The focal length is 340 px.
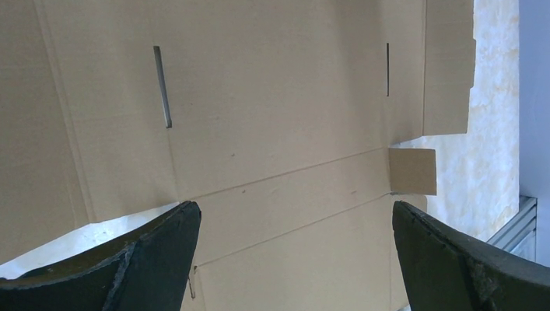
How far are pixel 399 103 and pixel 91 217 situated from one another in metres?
0.34

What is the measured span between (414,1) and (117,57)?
0.34 meters

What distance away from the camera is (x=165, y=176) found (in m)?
0.27

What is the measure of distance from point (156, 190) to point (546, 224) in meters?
0.81

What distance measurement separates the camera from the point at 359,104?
0.37 metres

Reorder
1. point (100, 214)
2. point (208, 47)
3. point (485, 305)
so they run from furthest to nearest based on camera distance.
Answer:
1. point (208, 47)
2. point (100, 214)
3. point (485, 305)

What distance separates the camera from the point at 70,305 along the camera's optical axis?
0.07 m

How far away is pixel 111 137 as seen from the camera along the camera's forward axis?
24.6 cm

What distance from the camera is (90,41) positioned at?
0.23 metres

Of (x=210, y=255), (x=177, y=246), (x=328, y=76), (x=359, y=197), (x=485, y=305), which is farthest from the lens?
(x=359, y=197)

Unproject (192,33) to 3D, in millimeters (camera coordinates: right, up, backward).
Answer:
(-63, 94, -267)

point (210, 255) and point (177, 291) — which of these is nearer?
point (177, 291)

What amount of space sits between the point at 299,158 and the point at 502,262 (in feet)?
0.85

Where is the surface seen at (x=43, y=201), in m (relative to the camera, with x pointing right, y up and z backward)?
(-0.153, -0.031, -0.229)

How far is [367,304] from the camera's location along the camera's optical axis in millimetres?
422

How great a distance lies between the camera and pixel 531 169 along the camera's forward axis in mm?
671

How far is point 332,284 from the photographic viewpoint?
383 millimetres

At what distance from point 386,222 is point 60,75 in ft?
1.21

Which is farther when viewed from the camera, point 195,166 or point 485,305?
point 195,166

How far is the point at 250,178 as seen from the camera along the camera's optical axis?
0.31 metres

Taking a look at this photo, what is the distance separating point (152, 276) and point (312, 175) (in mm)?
257

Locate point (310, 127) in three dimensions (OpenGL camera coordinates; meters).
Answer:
(0.036, 0.028, -0.338)
